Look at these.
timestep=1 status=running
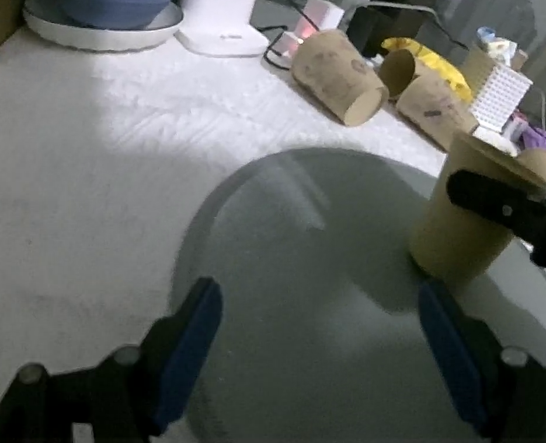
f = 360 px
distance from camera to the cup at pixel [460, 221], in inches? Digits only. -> 6.8
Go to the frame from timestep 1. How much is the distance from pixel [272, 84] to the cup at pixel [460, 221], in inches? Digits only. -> 9.5
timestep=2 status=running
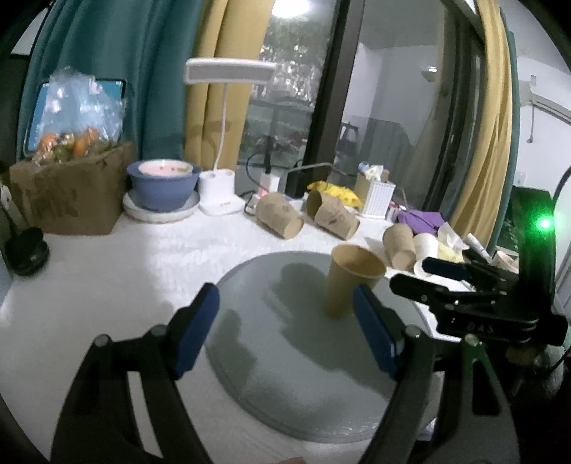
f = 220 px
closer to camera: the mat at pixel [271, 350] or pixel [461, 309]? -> pixel [461, 309]
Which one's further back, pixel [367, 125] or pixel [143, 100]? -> pixel [367, 125]
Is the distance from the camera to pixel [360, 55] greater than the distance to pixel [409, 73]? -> No.
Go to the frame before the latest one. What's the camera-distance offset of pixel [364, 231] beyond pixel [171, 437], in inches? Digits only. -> 4.6
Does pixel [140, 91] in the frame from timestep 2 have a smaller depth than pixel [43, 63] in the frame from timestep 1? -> No.
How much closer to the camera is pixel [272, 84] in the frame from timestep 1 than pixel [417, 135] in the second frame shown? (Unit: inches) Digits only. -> 21.7
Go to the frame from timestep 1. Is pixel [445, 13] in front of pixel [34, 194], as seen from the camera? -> No.
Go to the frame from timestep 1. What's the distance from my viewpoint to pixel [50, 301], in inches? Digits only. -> 4.9
